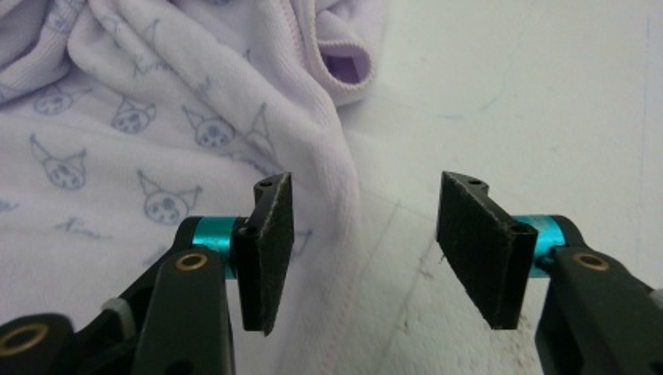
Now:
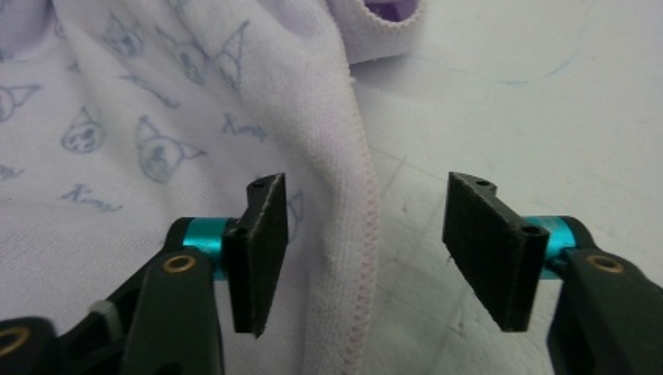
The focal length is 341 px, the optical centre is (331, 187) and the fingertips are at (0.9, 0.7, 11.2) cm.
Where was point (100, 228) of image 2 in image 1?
[90, 256]
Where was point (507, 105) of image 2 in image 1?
[445, 136]
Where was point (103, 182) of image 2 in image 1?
[96, 215]
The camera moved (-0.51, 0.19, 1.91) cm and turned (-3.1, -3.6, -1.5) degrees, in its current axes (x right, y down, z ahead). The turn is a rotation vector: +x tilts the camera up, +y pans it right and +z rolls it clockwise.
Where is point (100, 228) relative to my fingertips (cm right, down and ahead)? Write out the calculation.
Match in image 1: (90, 256)
Lens distortion: small
Corrected for the turn = (90, 256) rotated by (3.1, 3.6, 1.5) degrees = (121, 229)
Shift in x = 121 - 100 = 21 px
Pixels from centre = 121 - 331 = -210 px
Depth = (focal length * move right - pixels from centre * move ahead) / shift = (341 * (-0.51) - (-210) * 1.91) / 21 = (-173.91 - (-401.1)) / 21 = 227.19 / 21 = 10.8 cm
Right of the camera = (x - centre x) * depth / focal length = (100 - 331) * 10.8 / 341 = -7.3 cm
Down from the camera = (y - centre y) * depth / focal length = (228 - 187) * 10.8 / 341 = 1.3 cm
Offset = (right, down, depth) - fingertips = (-7.3, 1.3, 10.8) - (0.9, 0.7, 11.2) = (-8.2, 0.6, -0.4) cm
Between the fingers? no
